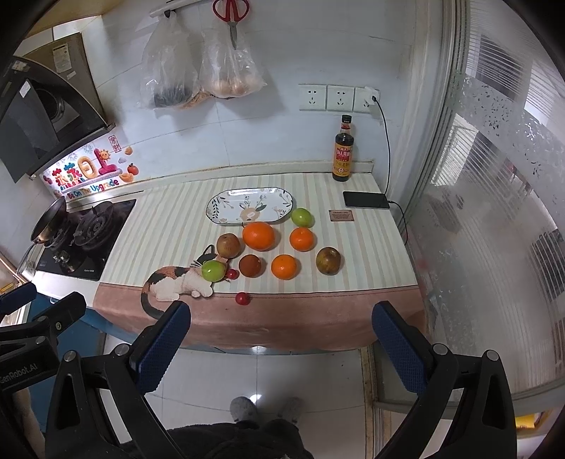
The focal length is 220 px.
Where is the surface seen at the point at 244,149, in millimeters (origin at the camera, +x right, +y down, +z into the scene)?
(-131, -328, 736)

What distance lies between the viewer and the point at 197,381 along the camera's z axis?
3.318 feet

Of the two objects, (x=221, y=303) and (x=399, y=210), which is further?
(x=399, y=210)

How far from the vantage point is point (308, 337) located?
20.21 inches

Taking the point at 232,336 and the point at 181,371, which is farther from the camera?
the point at 181,371

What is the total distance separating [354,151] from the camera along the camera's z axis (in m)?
0.734

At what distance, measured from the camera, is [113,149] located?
25.82 inches

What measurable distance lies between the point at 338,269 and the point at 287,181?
0.391 m

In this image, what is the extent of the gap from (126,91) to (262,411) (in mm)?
1561

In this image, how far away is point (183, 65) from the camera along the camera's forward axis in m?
0.406

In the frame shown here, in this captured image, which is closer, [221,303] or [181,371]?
[221,303]

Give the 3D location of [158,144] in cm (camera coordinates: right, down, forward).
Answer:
(-46.7, -36.4, 68.2)

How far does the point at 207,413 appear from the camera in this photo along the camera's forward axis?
0.887 metres

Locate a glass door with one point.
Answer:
(494,211)

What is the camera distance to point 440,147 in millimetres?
480

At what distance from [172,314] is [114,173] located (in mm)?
1024

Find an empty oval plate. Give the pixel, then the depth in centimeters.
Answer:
(249, 205), 70.0 centimeters

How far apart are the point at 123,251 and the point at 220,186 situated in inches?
17.24

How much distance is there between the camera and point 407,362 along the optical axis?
72 millimetres
